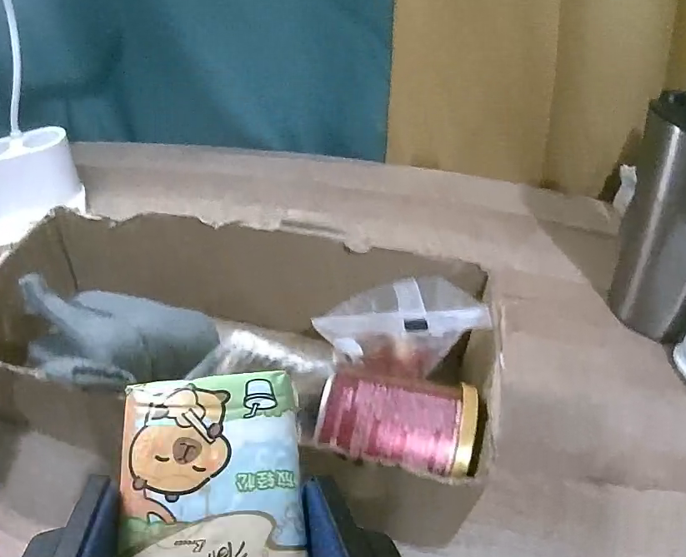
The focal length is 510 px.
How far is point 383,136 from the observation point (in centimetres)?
52.0

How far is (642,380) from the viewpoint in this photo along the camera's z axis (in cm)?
30.3

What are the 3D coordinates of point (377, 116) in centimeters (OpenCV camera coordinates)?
(4.0, -16.3, 50.6)

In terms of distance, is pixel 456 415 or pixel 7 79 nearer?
pixel 456 415

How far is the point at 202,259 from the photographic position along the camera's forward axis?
0.285m

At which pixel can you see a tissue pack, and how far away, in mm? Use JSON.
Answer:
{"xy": [208, 490], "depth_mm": 109}

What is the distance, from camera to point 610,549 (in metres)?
0.206

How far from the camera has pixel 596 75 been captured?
17.35 inches

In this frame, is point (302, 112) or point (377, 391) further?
point (302, 112)

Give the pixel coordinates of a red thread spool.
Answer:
(397,424)

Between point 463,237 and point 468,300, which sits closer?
point 468,300

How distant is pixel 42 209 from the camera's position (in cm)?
39.2

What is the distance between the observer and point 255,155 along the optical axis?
529mm

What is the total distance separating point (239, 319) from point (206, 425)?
0.185m

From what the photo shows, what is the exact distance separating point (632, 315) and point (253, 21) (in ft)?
1.338

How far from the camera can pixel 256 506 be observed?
0.352 feet

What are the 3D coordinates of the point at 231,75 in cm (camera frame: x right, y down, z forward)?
(-10.2, -21.0, 48.8)

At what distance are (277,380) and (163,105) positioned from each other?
1.545ft

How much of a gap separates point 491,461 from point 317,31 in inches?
16.30
